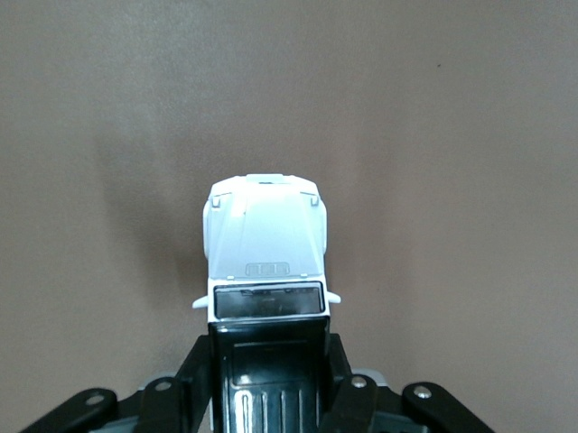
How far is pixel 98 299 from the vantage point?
0.164 meters

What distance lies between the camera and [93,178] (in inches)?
6.27

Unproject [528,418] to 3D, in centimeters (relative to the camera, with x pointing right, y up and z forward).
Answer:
(14.1, -11.8, 20.6)

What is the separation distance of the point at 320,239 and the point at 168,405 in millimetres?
76

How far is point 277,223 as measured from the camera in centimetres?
13.4

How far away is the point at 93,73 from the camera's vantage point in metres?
0.156

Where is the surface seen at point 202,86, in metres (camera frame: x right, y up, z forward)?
(-0.042, 0.063, 0.164)

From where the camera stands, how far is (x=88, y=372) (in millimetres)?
166

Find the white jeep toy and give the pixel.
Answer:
[266, 242]

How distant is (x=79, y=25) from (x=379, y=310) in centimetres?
19.7

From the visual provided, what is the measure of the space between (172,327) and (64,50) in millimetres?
135

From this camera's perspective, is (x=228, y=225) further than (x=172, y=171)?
No

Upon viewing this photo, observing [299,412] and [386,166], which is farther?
[386,166]

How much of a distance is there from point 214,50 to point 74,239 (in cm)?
10.9

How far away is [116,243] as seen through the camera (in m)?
0.163

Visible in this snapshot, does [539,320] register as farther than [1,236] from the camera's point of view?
Yes

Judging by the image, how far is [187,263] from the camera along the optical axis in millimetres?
169

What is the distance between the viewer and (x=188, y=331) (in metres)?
0.171
